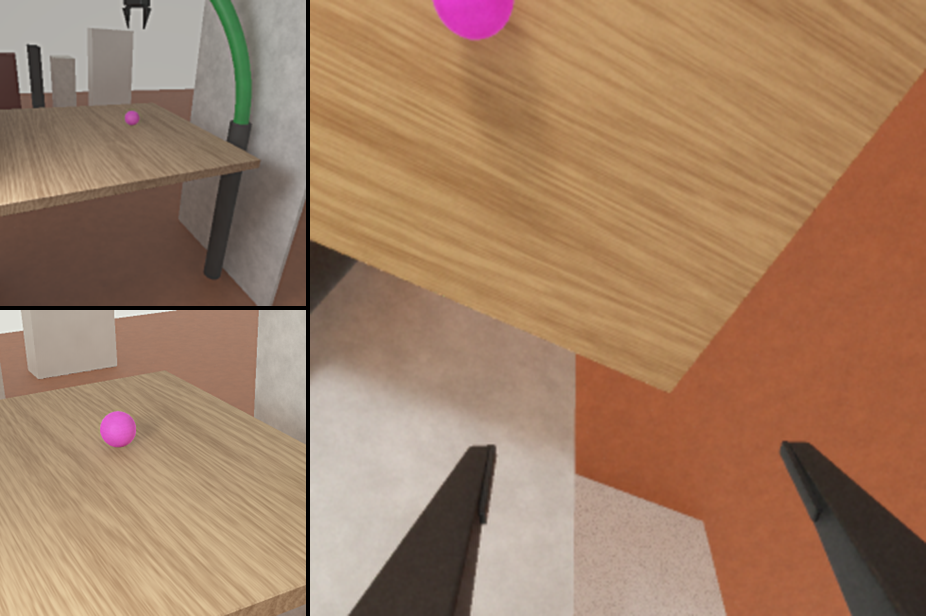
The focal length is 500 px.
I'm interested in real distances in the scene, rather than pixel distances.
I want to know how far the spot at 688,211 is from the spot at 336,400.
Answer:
506mm
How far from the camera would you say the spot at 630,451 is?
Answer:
1725mm
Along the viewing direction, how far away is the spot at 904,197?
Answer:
1335mm
